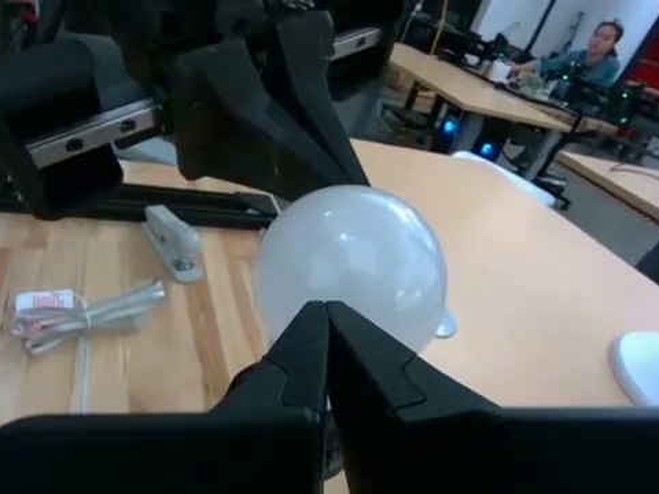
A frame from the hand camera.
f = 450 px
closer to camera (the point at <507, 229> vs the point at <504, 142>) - the point at <507, 229>
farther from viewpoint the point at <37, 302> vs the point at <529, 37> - the point at <529, 37>
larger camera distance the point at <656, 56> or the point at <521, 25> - the point at <656, 56>
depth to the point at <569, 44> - 3.75 m
